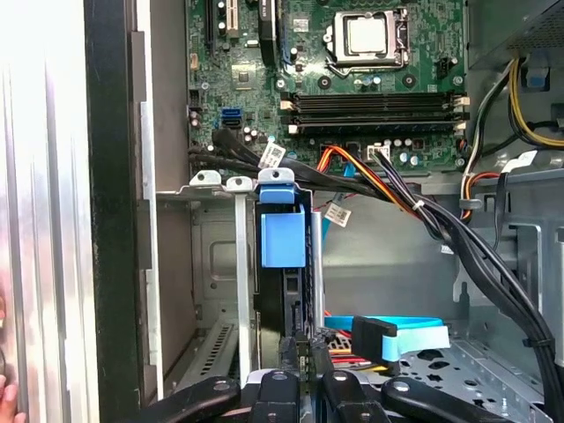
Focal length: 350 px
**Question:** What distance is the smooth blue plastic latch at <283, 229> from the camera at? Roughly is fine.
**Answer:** About 17 centimetres.

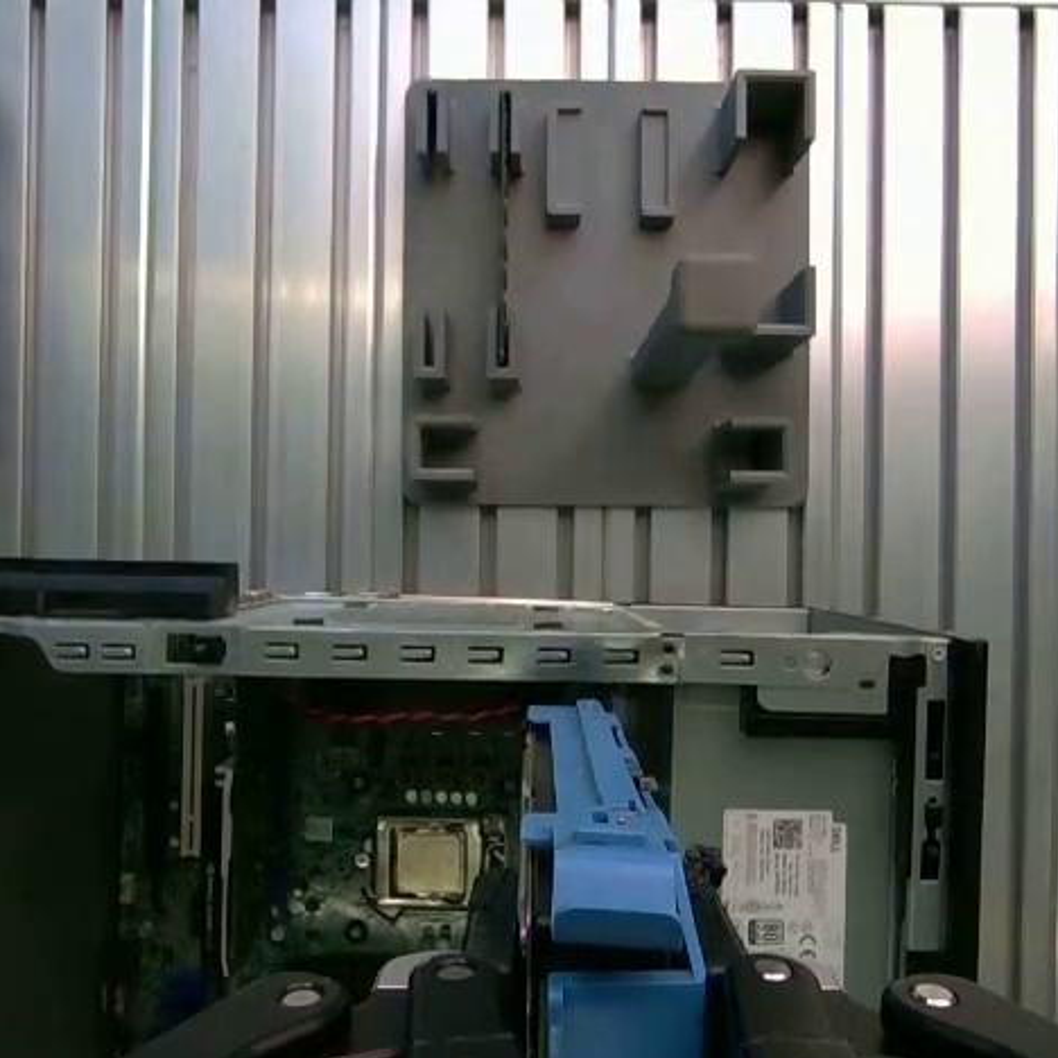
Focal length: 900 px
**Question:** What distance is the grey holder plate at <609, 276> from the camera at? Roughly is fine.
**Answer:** About 45 centimetres.

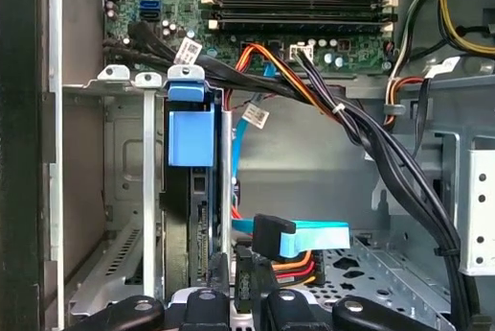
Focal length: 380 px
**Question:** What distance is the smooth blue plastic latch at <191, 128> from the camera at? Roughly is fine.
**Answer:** About 18 centimetres.

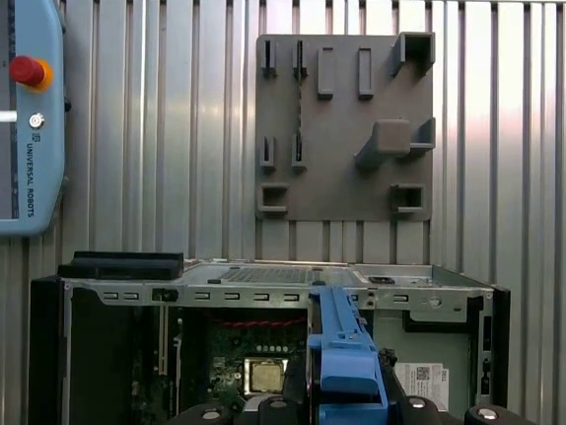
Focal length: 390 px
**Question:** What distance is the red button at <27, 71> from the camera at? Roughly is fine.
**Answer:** About 40 centimetres.

